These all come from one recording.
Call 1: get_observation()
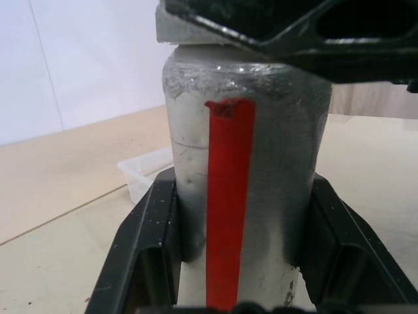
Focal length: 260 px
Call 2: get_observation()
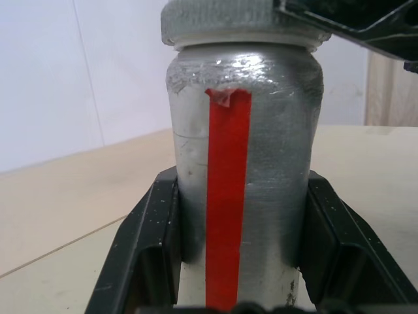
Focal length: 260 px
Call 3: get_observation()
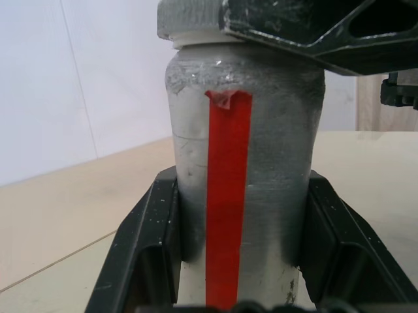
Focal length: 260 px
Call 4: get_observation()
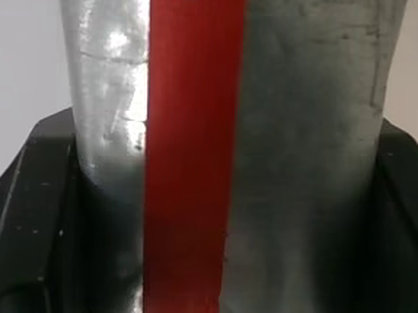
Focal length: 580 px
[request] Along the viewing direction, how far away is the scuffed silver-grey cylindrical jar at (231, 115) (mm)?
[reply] 61
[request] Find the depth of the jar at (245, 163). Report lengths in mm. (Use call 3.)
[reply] 61
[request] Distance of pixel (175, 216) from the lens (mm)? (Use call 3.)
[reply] 70
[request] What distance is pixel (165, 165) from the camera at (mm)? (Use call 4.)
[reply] 63
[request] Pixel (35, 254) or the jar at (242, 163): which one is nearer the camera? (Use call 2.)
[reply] jar at (242, 163)
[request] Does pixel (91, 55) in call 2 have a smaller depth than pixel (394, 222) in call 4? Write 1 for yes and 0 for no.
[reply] 0
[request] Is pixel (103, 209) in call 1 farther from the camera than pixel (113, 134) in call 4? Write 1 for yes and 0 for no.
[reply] 1
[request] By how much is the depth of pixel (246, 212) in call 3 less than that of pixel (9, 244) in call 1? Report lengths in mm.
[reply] 156
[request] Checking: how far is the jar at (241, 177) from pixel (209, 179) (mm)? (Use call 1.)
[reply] 8
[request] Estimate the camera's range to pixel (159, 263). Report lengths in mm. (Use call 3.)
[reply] 60
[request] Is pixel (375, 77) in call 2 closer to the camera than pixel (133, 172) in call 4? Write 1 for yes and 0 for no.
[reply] 0
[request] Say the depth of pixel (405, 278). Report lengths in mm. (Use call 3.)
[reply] 55
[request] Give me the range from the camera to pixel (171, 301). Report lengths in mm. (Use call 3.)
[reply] 68
